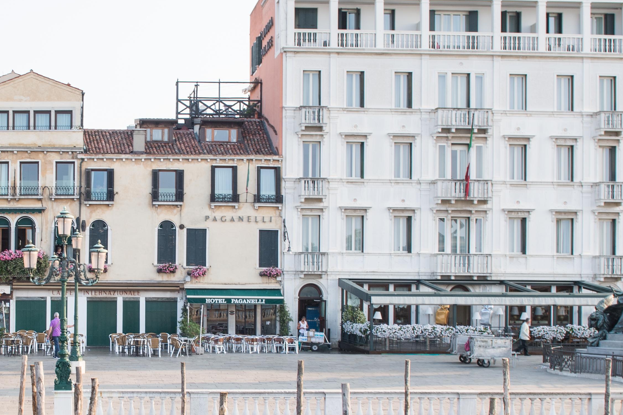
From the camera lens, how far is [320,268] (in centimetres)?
3686

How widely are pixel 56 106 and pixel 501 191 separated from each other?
55.2ft

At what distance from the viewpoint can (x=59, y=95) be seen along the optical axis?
116 feet

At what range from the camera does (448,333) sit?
110 ft

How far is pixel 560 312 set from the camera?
3783 centimetres

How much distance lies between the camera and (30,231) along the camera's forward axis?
35.0 m

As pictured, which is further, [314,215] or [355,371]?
[314,215]

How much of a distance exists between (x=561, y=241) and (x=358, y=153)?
27.3 ft

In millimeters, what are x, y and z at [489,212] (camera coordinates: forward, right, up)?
(38527, 6486, -235)

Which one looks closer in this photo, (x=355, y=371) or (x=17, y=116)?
(x=355, y=371)

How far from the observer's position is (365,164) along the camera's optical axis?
37.8 m

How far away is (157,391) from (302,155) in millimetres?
21317

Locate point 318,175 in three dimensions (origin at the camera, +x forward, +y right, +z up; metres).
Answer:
(37.26, 0.19, 1.18)

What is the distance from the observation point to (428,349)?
3359 cm

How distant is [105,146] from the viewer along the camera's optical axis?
3634cm

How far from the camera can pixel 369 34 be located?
125 feet

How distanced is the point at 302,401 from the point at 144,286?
2091cm

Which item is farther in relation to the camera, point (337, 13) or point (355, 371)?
point (337, 13)

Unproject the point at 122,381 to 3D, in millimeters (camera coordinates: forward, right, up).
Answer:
(21676, -4208, -3912)

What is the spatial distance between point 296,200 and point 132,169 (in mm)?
6153

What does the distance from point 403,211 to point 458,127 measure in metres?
3.70
